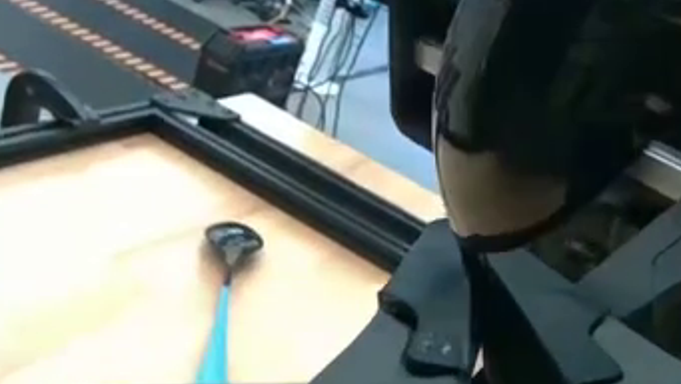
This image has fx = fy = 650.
Is pixel <88, 347> more than 0.7 meters from where the picture was taken? Write 1 for yes and 0 for no.

0

At what distance from the camera does pixel <238, 135> appear? Tell me briefly.

About 0.615 meters from the camera.

Tell me the distance between pixel <244, 229> and pixel <14, 255>. Tell me briefly.

Approximately 0.142 meters.

Would you say pixel <14, 255> sits under 0.2 meters away from the camera? Write 1 for yes and 0 for no.

0

